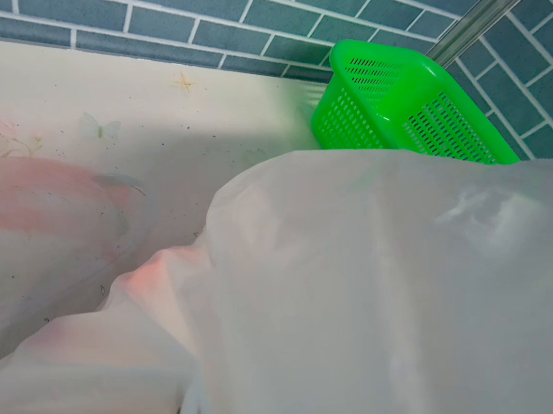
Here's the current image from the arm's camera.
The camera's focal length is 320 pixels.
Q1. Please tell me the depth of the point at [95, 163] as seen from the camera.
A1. ~11.8 in.

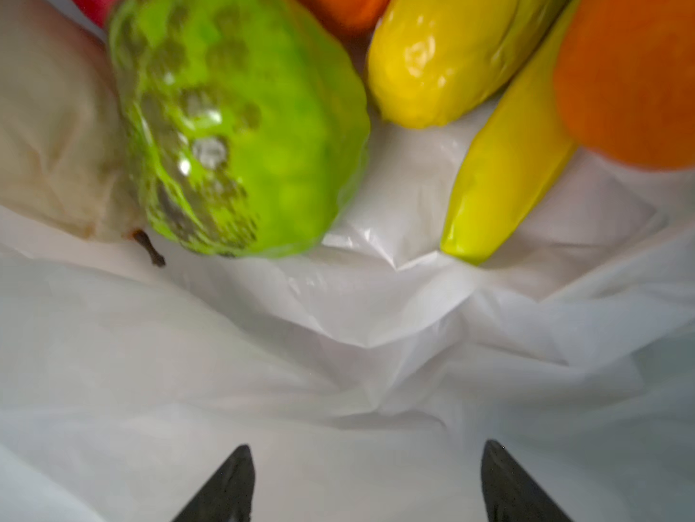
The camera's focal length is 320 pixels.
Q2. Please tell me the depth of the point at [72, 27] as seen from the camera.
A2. ~4.4 in.

